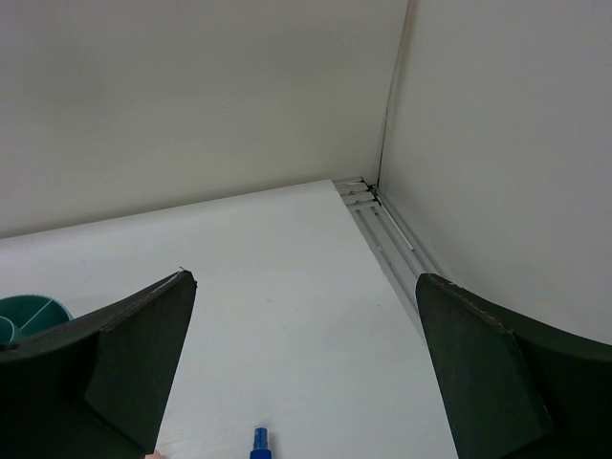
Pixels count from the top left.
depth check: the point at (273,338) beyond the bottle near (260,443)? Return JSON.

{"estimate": true}

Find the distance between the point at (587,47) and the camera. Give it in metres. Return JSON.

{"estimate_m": 0.332}

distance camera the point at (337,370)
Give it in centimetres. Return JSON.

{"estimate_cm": 45.7}

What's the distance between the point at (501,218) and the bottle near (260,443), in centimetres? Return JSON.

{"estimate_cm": 38.6}

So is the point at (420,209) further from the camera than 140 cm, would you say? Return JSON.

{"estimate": false}

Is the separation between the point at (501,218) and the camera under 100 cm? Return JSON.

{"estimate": true}

